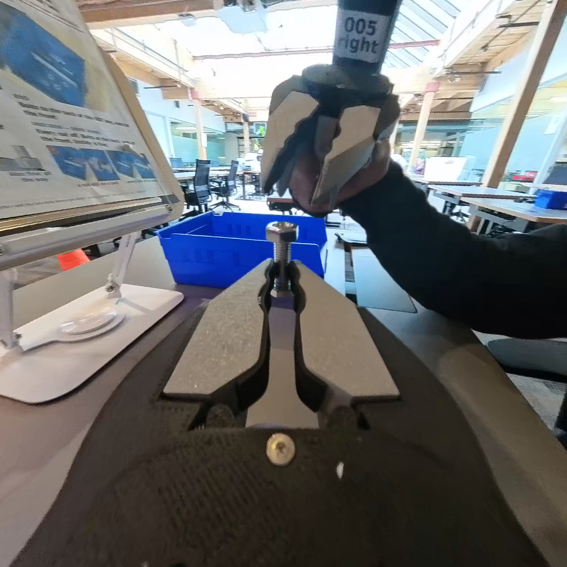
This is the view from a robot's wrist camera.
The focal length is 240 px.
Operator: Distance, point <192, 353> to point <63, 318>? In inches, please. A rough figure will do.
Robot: 16 inches
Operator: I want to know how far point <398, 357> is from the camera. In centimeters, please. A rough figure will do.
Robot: 7 centimeters
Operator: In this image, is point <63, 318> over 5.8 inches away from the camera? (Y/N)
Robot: Y
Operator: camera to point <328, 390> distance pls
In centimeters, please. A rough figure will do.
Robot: 7 centimeters
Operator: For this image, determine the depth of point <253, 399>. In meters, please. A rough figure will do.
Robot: 0.08 meters
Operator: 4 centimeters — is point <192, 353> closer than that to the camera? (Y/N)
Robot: N
